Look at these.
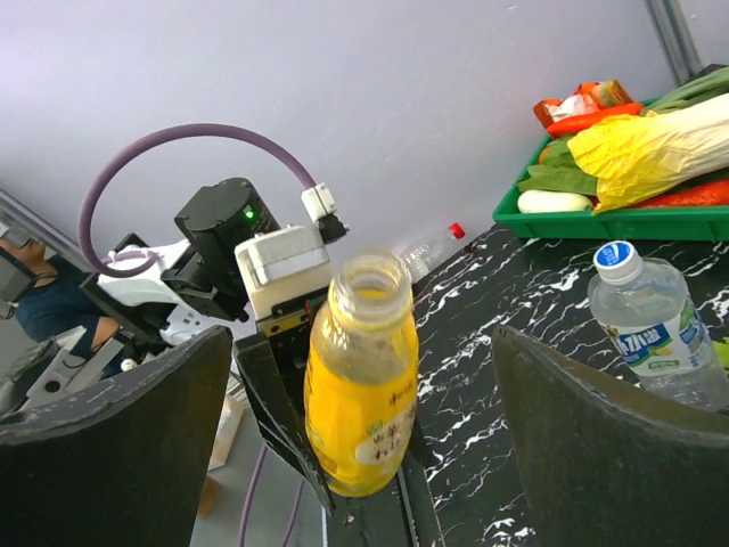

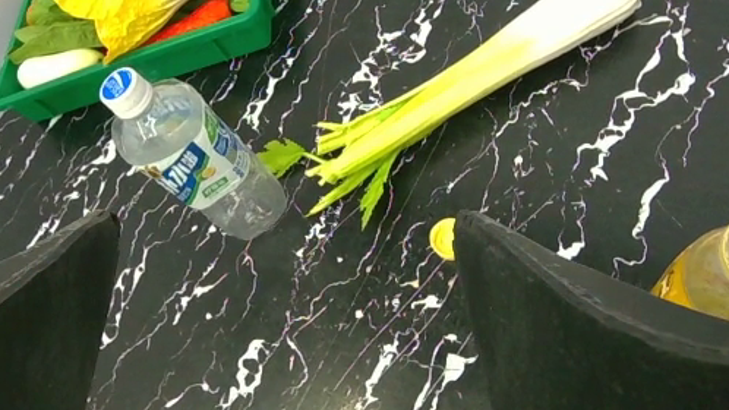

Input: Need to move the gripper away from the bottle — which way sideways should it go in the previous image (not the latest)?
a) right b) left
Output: b
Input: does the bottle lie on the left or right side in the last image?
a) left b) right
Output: a
